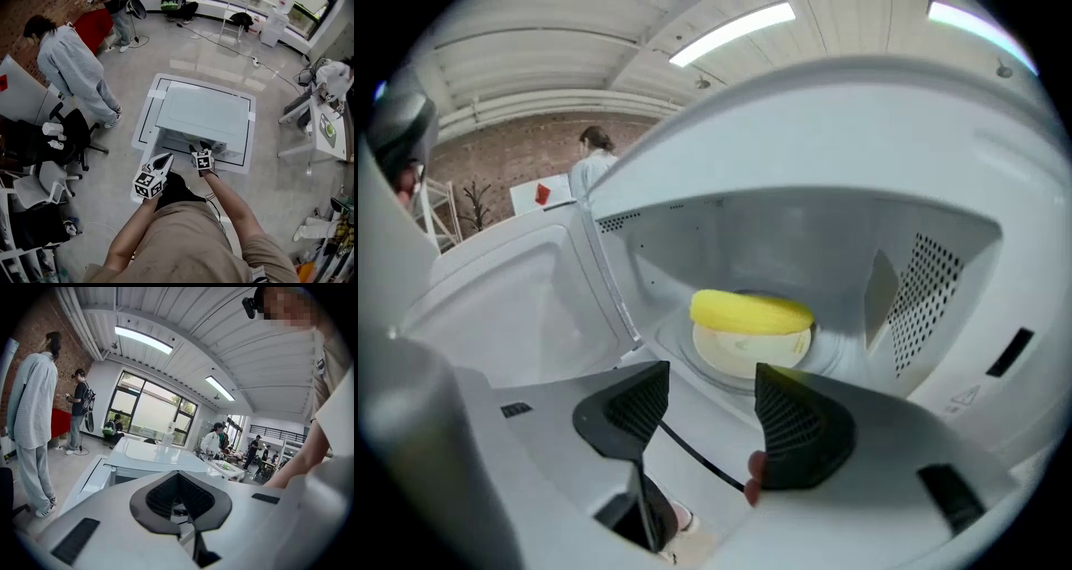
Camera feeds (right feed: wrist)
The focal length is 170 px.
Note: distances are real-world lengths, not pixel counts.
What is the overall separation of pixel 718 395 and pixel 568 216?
251 millimetres

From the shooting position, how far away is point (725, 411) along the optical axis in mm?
164

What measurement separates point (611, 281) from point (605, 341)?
86mm

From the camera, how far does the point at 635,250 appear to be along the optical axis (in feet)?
0.70

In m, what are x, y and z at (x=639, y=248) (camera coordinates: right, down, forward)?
(-0.105, -0.049, 0.218)

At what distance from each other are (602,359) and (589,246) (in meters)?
0.16

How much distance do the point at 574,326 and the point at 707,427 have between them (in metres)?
0.20

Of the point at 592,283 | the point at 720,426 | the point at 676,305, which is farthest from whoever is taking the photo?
the point at 676,305

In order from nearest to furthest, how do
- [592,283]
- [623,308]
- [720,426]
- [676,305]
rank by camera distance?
[720,426], [592,283], [623,308], [676,305]

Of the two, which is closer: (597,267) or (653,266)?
(597,267)

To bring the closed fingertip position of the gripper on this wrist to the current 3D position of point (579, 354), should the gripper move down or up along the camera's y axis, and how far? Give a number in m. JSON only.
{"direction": "down", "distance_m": 0.042}

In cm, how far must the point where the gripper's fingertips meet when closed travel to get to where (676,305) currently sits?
18.4

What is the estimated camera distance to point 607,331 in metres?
0.21

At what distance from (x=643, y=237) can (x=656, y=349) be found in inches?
6.19

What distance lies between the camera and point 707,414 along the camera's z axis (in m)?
0.17

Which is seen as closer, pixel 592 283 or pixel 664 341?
pixel 592 283

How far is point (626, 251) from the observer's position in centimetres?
20.5

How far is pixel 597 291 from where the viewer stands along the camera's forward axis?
0.610 ft

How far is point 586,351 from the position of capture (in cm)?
18.7

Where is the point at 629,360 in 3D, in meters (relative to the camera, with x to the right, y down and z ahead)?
(-0.134, 0.123, 0.236)

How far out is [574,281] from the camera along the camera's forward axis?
6.47 inches

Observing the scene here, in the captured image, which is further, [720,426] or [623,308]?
[623,308]

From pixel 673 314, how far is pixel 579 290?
14.2 centimetres

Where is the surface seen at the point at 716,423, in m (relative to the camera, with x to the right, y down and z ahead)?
(0.002, 0.154, 0.154)

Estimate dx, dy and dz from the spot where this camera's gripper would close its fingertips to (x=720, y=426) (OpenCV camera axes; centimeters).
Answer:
(1.3, 10.2, 4.5)

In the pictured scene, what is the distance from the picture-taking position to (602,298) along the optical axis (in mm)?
193
